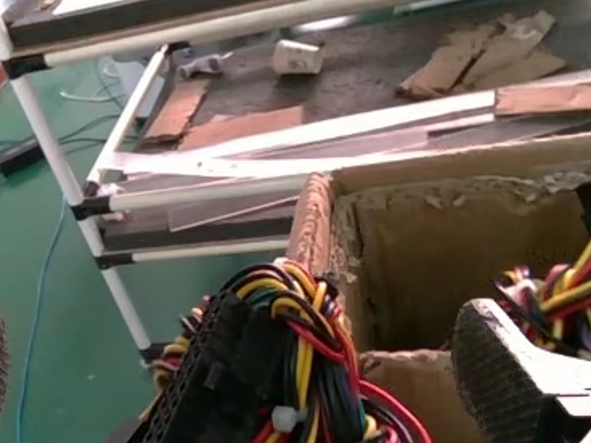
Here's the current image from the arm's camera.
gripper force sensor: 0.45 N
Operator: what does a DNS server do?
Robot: It translates domain names into IP addresses so computers can find each other on a network.
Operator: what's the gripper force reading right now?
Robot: The gripper force sensor reads 0.45 N.
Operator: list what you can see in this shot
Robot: There are multicoloured wire bundles, a black perforated part, a cardboard box, a tubular rack, cardboard scraps, a white cup-like object and a green floor.
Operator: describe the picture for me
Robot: A worn, open cardboard box sits near bundles of multicoloured wires, with a white-tubed rack and a green floor behind.
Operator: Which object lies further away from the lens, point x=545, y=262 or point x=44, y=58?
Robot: point x=44, y=58
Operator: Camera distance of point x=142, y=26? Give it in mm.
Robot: 955
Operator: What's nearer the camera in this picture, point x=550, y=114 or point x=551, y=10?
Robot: point x=550, y=114
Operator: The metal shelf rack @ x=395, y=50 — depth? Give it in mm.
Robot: 1563
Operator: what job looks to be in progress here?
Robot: It looks like bundles of cabled parts are being packed into or taken out of a cardboard box.
